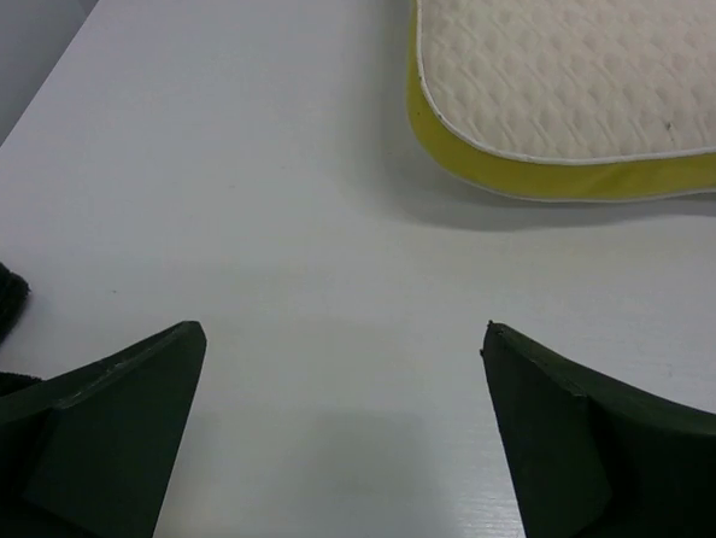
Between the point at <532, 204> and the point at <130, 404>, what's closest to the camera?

point at <130, 404>

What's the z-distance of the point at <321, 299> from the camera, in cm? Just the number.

25.4

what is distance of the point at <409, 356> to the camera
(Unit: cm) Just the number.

23.0

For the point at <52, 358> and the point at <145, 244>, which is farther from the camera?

point at <145, 244>

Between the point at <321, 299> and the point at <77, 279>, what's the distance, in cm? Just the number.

15.1

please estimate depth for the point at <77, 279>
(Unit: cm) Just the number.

28.0

